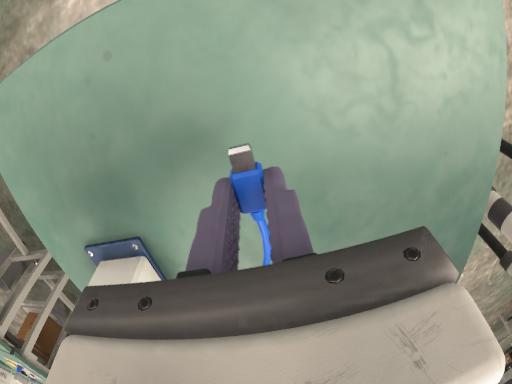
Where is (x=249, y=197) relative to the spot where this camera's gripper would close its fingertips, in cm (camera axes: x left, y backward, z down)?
(0.1, 1.1, 0.6)

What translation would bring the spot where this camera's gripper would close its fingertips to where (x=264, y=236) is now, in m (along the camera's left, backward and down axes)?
(-0.008, -0.012, 0.032)

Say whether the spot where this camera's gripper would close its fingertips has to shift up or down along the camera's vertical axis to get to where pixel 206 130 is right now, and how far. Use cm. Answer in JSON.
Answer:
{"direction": "up", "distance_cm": 4.6}

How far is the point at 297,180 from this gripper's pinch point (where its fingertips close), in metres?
0.083

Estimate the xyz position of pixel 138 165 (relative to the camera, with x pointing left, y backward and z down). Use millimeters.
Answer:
(104, -213, -24)

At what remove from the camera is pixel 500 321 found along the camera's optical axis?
2622mm

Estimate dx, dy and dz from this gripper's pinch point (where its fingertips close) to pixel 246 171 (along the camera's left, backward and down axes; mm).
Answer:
(2, 16, -8)

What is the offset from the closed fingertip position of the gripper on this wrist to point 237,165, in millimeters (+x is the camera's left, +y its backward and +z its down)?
(7, 17, -11)

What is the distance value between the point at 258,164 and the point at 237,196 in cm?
2.1

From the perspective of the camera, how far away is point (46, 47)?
0.150 metres

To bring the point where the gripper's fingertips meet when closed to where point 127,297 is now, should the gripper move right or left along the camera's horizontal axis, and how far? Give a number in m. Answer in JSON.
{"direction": "left", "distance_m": 0.035}

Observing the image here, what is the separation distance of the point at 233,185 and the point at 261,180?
0.050 feet

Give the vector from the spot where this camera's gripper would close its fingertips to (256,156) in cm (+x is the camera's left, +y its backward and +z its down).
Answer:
(-0.3, -6.0, -2.6)

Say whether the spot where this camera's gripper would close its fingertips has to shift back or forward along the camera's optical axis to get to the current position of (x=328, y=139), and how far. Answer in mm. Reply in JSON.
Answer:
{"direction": "forward", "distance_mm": 54}

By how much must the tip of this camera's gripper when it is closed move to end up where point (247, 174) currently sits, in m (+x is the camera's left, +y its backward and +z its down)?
(0.002, 0.017, -0.006)

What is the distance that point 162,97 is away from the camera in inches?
7.27

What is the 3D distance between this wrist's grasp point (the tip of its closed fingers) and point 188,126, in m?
0.084

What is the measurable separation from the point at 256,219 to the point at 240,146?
0.150 ft

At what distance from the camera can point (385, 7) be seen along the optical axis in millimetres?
149

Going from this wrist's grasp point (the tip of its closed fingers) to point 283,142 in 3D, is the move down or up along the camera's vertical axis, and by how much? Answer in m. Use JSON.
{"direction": "up", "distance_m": 0.037}
